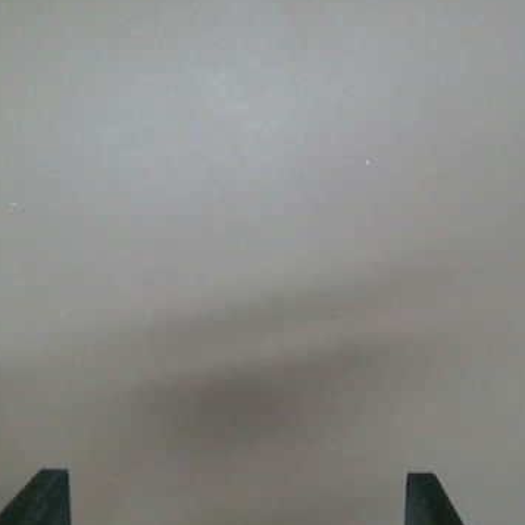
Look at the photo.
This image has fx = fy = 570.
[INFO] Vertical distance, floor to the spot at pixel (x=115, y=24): 0.0 centimetres.
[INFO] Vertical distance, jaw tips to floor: 39.7 centimetres.
